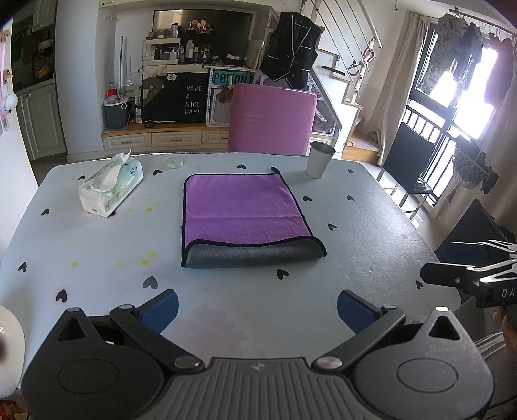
> If the image is split into two equal columns numbered 0 and 1 from the left, which holds the tissue pack, column 1 or column 0?
column 0
> To keep a napkin apart from the tissue pack, which side of the photo, right or left, should it be placed on?
right
> If they were exactly equal in size, which would fill less of the frame: the cup or the tissue pack?
the cup
> If the tissue pack were picked up and set down right beside the cup, would it have moved mostly toward the camera or away from the camera?
away from the camera
